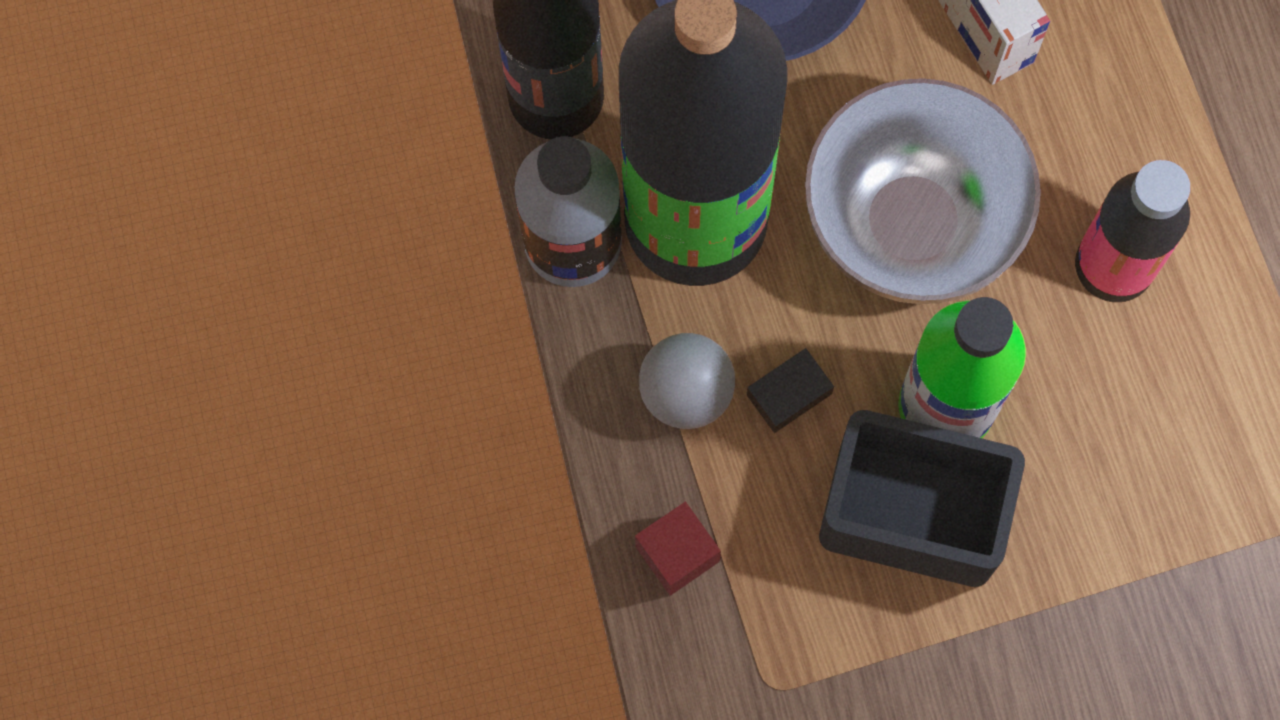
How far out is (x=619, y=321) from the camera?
57.09 inches

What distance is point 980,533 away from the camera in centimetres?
141.0

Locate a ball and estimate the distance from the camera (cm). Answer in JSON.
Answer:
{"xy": [687, 380], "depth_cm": 138.1}

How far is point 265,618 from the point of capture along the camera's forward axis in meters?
2.279

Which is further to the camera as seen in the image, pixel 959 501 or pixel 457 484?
pixel 457 484

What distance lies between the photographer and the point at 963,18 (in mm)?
1474

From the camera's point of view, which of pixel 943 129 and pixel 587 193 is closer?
pixel 587 193

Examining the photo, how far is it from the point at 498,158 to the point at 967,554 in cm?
38.2

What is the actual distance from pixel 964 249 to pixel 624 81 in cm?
30.9

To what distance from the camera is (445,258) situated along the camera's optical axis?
2.372m

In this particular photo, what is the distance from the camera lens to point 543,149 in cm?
133.0

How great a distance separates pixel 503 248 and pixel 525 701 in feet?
1.474

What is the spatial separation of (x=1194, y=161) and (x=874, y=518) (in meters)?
0.302

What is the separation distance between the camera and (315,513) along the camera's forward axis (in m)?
2.305

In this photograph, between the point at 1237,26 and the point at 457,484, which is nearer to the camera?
the point at 1237,26

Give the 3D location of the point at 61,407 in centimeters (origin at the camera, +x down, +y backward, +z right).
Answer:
(4.6, -233.5, -56.4)

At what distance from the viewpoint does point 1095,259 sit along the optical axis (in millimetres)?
1406

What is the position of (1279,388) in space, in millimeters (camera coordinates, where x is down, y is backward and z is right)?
(17, -1435, 383)
